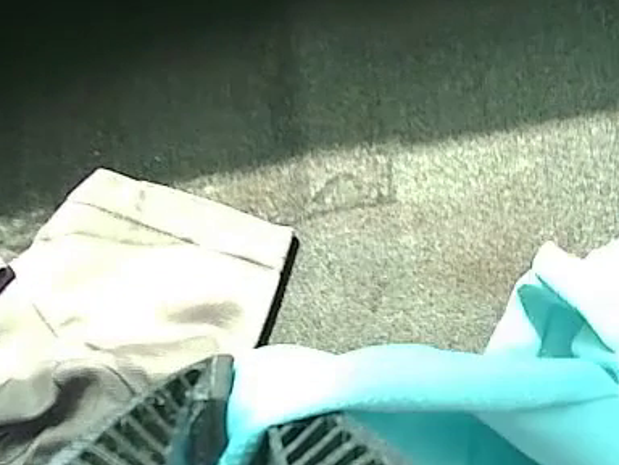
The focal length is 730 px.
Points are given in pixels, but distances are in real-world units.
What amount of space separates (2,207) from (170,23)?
11.4 cm

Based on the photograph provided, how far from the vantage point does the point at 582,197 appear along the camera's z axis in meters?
0.282

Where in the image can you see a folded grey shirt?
(37,339)

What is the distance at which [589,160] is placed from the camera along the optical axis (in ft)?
0.928

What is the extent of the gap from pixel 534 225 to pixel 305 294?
9.4cm

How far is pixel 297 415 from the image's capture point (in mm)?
112

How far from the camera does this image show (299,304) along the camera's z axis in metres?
0.300

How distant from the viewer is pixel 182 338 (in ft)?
0.988

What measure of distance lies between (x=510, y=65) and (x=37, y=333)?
0.222 metres

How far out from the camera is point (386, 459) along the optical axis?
0.326 feet

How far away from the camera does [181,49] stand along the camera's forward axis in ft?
1.070

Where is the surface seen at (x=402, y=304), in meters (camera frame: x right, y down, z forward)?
(0.037, 0.028, 0.291)

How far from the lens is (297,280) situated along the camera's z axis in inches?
11.89

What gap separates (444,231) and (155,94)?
0.460ft

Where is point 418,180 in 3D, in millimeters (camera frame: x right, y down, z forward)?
(44, -21, 295)
